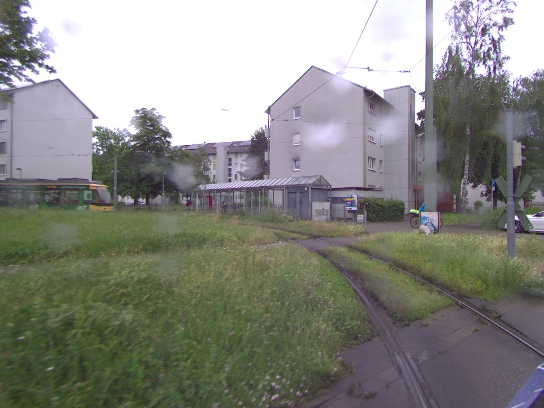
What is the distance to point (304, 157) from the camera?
34570 millimetres

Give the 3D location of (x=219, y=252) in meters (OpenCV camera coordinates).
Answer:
(-1.03, 0.92, 6.67)

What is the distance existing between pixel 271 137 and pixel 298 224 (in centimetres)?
2040

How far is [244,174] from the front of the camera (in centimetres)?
6984

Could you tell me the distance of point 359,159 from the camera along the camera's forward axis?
101 feet

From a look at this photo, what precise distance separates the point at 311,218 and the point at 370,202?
5.91 meters

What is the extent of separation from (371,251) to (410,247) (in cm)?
129

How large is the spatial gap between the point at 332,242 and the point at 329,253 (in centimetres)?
357

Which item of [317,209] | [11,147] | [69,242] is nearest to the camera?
[69,242]

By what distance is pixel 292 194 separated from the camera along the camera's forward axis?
999 inches

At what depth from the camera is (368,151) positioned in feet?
103

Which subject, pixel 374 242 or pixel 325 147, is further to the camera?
pixel 325 147

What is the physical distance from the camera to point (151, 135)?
44.5 m

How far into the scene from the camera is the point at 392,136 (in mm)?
34985

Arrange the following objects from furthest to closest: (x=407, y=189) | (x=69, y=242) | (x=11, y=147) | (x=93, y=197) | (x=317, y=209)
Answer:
1. (x=11, y=147)
2. (x=407, y=189)
3. (x=93, y=197)
4. (x=317, y=209)
5. (x=69, y=242)

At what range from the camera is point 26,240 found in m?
9.17

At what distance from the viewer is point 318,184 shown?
78.8 ft

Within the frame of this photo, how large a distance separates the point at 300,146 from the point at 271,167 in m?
4.25

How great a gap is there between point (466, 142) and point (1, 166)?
5158 centimetres

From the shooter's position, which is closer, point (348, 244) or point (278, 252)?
point (278, 252)

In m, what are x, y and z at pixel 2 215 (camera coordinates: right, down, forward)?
(-14.95, 0.60, 19.02)

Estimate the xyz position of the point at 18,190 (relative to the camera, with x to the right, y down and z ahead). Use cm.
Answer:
(-2300, -114, 3102)

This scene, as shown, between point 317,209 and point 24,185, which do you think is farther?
point 24,185
